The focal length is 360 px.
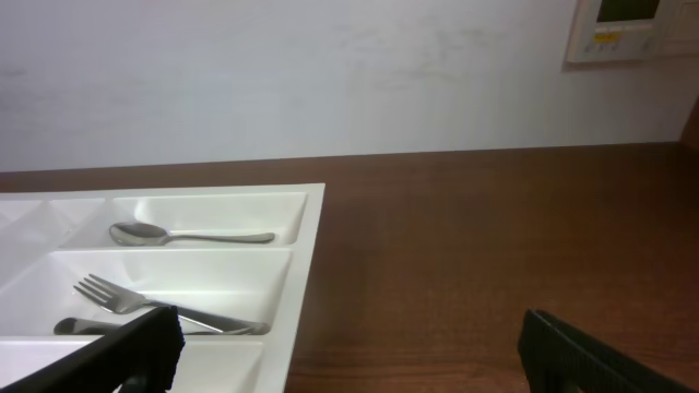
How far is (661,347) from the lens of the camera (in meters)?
0.269

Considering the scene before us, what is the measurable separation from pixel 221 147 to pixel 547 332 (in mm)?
603

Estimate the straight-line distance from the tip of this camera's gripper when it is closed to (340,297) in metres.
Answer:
0.245

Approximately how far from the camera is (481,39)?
0.522 meters

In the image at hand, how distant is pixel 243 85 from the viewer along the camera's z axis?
1.842ft

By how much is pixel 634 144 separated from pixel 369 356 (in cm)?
61.3

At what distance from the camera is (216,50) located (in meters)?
0.536

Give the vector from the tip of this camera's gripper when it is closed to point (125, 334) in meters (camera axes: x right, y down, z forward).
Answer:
(-0.046, -0.005, -0.021)

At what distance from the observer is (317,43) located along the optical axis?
529 millimetres

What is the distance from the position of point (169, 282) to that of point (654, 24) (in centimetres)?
71.2

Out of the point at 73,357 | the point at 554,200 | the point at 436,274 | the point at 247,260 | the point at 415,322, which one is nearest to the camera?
the point at 73,357

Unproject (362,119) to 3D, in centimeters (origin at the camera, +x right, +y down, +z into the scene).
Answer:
(2.6, -12.5, 58.6)

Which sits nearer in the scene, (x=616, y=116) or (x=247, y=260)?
(x=247, y=260)

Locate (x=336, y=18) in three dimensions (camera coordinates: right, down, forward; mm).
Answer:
(-14, -257, 512)

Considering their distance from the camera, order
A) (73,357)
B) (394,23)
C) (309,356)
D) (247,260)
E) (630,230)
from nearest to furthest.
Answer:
(73,357)
(309,356)
(247,260)
(630,230)
(394,23)

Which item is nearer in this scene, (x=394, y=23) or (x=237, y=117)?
(x=394, y=23)

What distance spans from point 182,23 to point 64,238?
339mm

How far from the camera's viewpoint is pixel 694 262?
34.8 cm

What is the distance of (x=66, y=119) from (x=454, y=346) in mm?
684

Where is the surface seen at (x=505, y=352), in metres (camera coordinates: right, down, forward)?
(0.123, 0.122, 0.273)

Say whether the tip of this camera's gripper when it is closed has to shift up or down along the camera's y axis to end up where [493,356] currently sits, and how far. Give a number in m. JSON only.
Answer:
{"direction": "down", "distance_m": 0.089}

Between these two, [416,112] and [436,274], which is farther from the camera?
[416,112]

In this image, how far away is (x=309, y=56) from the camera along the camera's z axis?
0.539 meters

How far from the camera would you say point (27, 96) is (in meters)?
0.572

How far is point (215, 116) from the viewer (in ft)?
1.921

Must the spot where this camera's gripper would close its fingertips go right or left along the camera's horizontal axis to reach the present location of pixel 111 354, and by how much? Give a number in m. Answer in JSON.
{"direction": "left", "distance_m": 0.046}

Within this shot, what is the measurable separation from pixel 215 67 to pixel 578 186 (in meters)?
0.562
